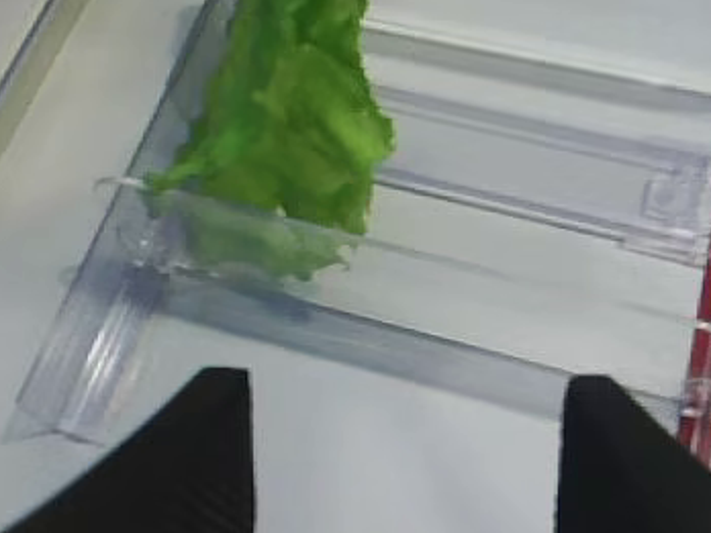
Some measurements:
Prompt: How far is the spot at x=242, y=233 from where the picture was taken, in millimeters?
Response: 270 mm

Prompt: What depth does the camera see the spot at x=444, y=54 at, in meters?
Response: 0.330 m

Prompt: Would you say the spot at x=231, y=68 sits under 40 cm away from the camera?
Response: yes

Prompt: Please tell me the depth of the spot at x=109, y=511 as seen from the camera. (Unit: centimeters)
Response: 8.5 cm

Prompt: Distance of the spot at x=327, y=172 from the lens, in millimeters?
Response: 253 mm

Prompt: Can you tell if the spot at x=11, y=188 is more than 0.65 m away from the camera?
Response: no

